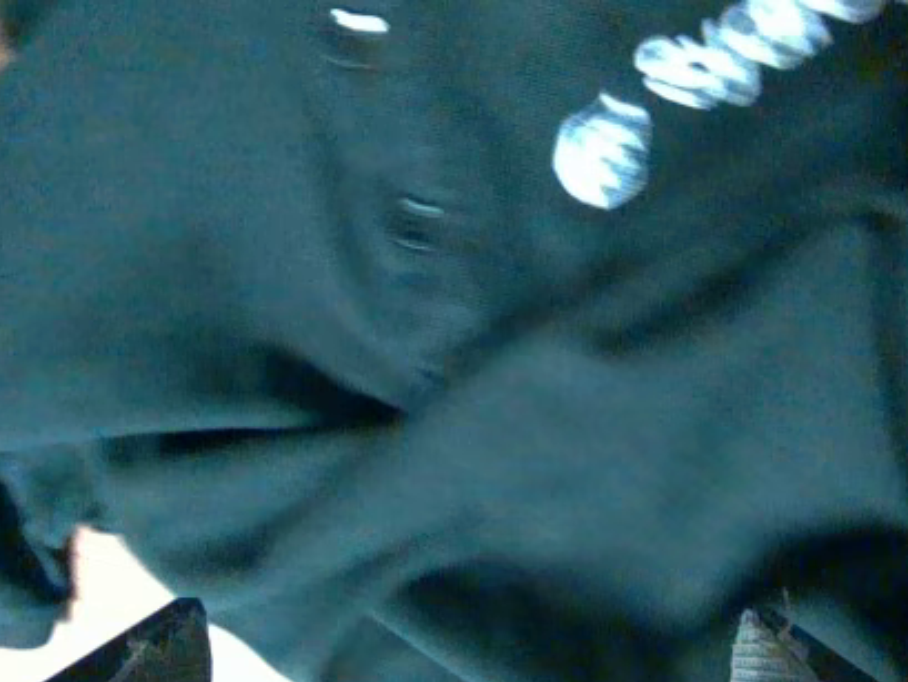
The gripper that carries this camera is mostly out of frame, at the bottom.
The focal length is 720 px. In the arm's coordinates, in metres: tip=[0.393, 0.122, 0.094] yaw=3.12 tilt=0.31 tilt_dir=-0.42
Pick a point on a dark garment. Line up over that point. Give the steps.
Dark garment: pixel (502, 445)
Spot straight below the gripper: (581, 422)
Offset right in the picture ≈ -0.020 m
Offset up in the picture ≈ -0.008 m
Picture right, in the arm's axes = (cos(yaw), sin(yaw)) = (cos(3.12), sin(3.12)) = (-1.000, 0.022)
Picture up, in the arm's axes = (-sin(yaw), cos(yaw)) = (-0.022, -1.000)
Move = offset right · picture right + offset up · picture up = -0.020 · (-1.000, 0.022) + (-0.008) · (-0.022, -1.000) = (0.020, 0.008) m
Target = tip + move = (0.393, 0.122) + (0.020, 0.008) = (0.413, 0.130) m
Length of the move = √(0.020² + 0.008²) = 0.022 m
Lined up before the move (within 0.02 m)? 0.022 ≥ 0.02, so no
